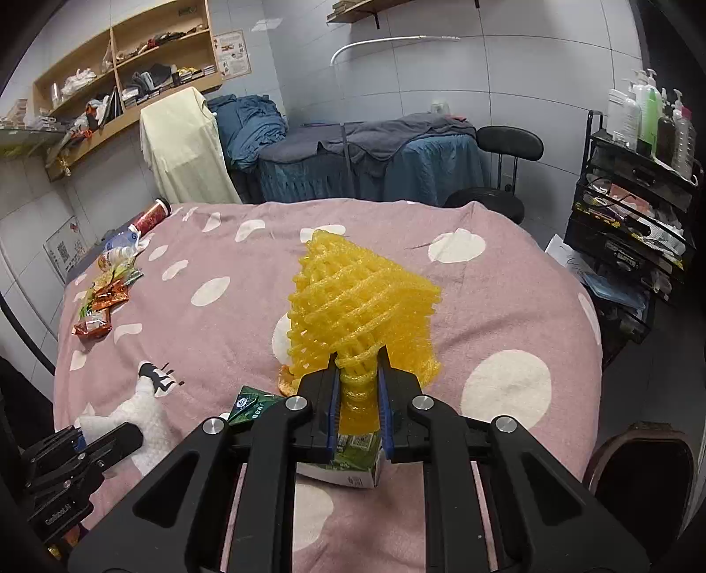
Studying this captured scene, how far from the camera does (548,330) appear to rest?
0.604 ft

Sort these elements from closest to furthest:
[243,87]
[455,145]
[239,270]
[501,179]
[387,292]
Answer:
1. [387,292]
2. [239,270]
3. [455,145]
4. [501,179]
5. [243,87]

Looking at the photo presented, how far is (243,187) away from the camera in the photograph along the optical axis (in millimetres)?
1763

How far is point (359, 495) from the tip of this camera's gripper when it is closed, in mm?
112

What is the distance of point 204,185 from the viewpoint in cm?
132.6

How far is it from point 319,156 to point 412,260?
0.873m

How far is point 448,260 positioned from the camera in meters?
0.267

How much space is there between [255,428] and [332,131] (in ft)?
5.874

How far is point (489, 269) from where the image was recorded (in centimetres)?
24.5

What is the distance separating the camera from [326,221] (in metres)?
0.413

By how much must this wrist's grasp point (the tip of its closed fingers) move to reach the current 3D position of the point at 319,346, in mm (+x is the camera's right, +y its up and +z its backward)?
(-17, 11, 22)

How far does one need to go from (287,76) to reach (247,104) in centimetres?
56.9

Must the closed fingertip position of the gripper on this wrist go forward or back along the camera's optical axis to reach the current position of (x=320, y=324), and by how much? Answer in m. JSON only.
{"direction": "back", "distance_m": 0.026}

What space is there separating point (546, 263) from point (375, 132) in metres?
0.823

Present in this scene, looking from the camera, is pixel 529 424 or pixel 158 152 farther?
pixel 158 152

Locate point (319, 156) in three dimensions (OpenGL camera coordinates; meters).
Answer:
(-0.155, 0.508, -0.983)

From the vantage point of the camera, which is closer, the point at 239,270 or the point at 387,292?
the point at 387,292

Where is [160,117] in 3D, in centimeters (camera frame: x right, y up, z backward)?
(-115.5, 98.1, -103.5)

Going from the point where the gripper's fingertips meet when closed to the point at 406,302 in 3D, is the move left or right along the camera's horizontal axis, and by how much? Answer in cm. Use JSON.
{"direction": "right", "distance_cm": 2.0}

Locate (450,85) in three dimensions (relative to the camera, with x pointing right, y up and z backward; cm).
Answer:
(46.1, 100.0, -103.6)

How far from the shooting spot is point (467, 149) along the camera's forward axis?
36.99 inches

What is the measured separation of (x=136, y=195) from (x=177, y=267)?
1.760 meters

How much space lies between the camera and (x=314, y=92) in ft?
6.318

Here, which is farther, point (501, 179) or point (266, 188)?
point (266, 188)

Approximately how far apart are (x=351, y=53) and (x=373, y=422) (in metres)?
2.060

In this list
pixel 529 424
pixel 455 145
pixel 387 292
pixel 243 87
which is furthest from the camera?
pixel 243 87

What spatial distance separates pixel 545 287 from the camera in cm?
22.1
